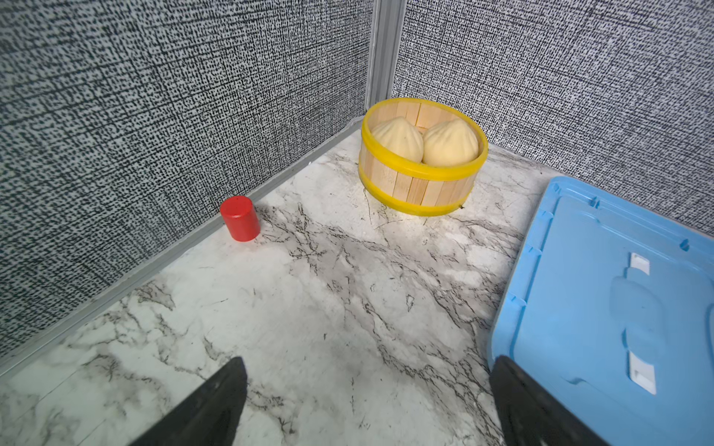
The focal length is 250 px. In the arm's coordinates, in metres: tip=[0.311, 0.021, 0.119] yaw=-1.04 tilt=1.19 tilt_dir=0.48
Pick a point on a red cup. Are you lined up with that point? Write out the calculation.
Red cup: at (239, 216)
Where the gripper would land if lowered vertically: (346, 415)
Offset right in the image ~ -0.110 m
Offset up in the image ~ 0.144 m
Image right, in the arm's axes = (cos(yaw), sin(yaw)) = (cos(-1.04), sin(-1.04)) = (0.506, -0.862)
Image up, in the arm's axes = (-sin(yaw), cos(yaw)) = (0.862, 0.506)
Move = offset right * image right + offset up * image up = -0.110 * (0.506, -0.862) + 0.144 * (0.862, 0.506) = (0.068, 0.168) m
Goal = tip + move = (0.311, 0.021) + (0.068, 0.168) = (0.379, 0.189) m
Length of the move = sqrt(0.068**2 + 0.168**2) = 0.181 m
Lined up (within 0.02 m)? 0.181 >= 0.02, so no
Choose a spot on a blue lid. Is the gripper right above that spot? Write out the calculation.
Blue lid: at (603, 326)
Where the gripper would land if lowered vertically: (346, 415)
Offset right in the image ~ 0.245 m
Offset up in the image ~ 0.065 m
Image right, in the arm's axes = (cos(yaw), sin(yaw)) = (cos(-1.04), sin(-1.04)) = (0.506, -0.862)
Image up, in the arm's axes = (-sin(yaw), cos(yaw)) = (0.862, 0.506)
Move = offset right * image right + offset up * image up = 0.245 * (0.506, -0.862) + 0.065 * (0.862, 0.506) = (0.180, -0.178) m
Goal = tip + move = (0.311, 0.021) + (0.180, -0.178) = (0.491, -0.157) m
Length of the move = sqrt(0.180**2 + (-0.178)**2) = 0.253 m
Lined up (within 0.02 m)? 0.253 >= 0.02, so no
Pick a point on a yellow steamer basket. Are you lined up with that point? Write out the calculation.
Yellow steamer basket: at (420, 189)
Where the gripper would land if lowered vertically: (346, 415)
Offset right in the image ~ 0.074 m
Offset up in the image ~ 0.195 m
Image right, in the arm's axes = (cos(yaw), sin(yaw)) = (cos(-1.04), sin(-1.04)) = (0.506, -0.862)
Image up, in the arm's axes = (-sin(yaw), cos(yaw)) = (0.862, 0.506)
Move = offset right * image right + offset up * image up = 0.074 * (0.506, -0.862) + 0.195 * (0.862, 0.506) = (0.206, 0.035) m
Goal = tip + move = (0.311, 0.021) + (0.206, 0.035) = (0.517, 0.056) m
Length of the move = sqrt(0.206**2 + 0.035**2) = 0.209 m
Lined up (within 0.02 m)? 0.209 >= 0.02, so no
